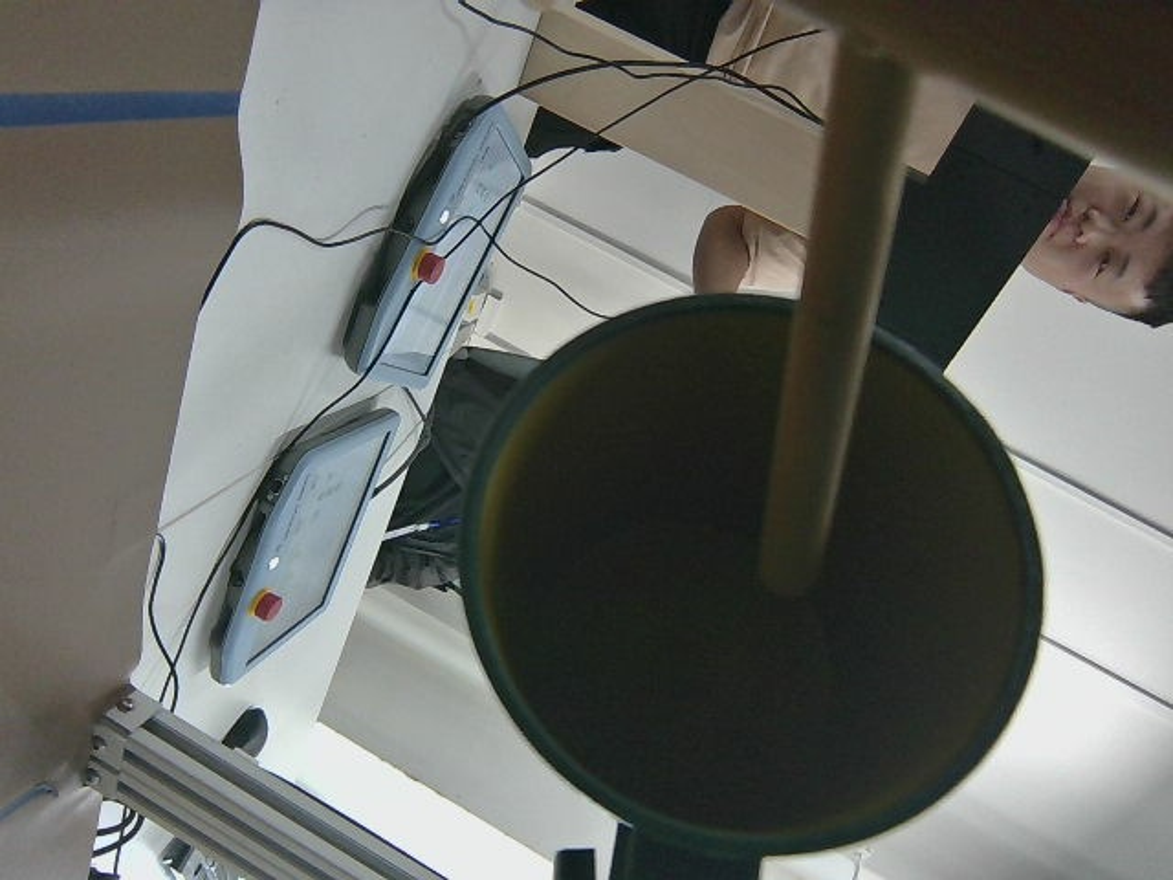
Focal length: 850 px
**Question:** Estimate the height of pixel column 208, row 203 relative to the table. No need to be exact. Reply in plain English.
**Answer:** Measured up from the table, pixel column 208, row 203 is at 0 centimetres.

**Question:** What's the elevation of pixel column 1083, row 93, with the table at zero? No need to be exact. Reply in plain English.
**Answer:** Pixel column 1083, row 93 is 25 centimetres above the table.

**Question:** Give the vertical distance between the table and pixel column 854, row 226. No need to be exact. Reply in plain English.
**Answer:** Pixel column 854, row 226 is 24 centimetres above the table.

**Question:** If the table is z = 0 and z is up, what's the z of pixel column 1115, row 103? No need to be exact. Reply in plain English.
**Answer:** Measured up from the table, pixel column 1115, row 103 is at 25 centimetres.

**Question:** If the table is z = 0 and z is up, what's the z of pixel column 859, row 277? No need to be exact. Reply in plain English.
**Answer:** Relative to the table, the height of pixel column 859, row 277 is 24 centimetres.

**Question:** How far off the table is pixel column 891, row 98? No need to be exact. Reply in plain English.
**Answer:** Relative to the table, the height of pixel column 891, row 98 is 24 centimetres.

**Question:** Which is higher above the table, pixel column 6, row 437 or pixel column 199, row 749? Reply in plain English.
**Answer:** The one that's higher is pixel column 199, row 749.

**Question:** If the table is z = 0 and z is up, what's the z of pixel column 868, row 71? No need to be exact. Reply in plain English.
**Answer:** Relative to the table, the height of pixel column 868, row 71 is 23 centimetres.

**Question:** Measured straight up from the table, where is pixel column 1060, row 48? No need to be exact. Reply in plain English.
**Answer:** Pixel column 1060, row 48 is 25 centimetres above the table.

